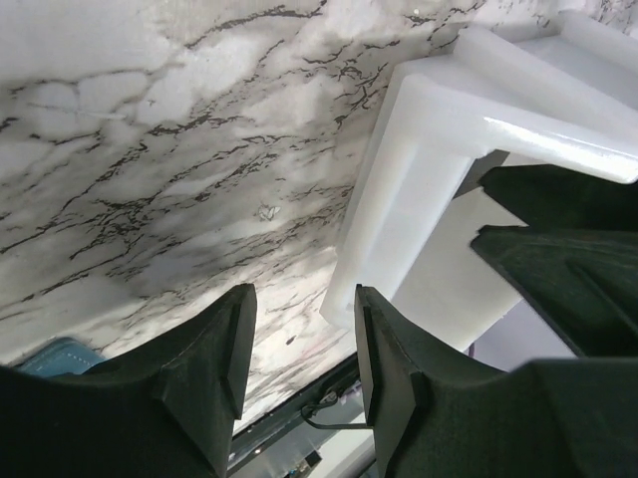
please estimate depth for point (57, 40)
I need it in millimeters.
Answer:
About 69 millimeters
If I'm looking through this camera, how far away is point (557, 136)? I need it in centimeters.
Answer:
About 11.4 centimeters
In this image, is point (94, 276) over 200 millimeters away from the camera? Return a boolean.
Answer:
False
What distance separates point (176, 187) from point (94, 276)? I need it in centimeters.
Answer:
About 3.6 centimeters
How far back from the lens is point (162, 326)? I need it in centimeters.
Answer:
About 15.5 centimeters
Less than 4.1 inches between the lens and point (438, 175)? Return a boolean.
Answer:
False
